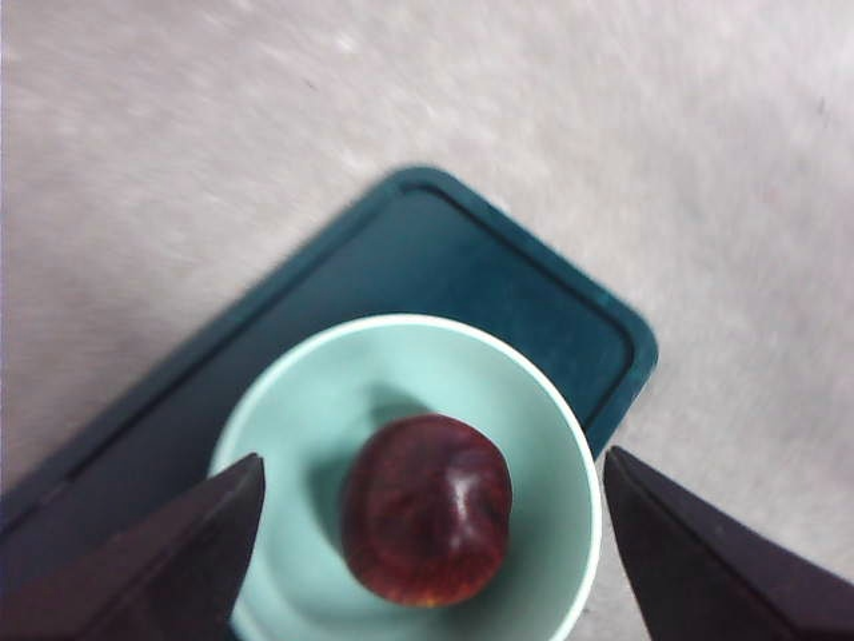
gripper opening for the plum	56 mm.
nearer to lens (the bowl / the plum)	The plum.
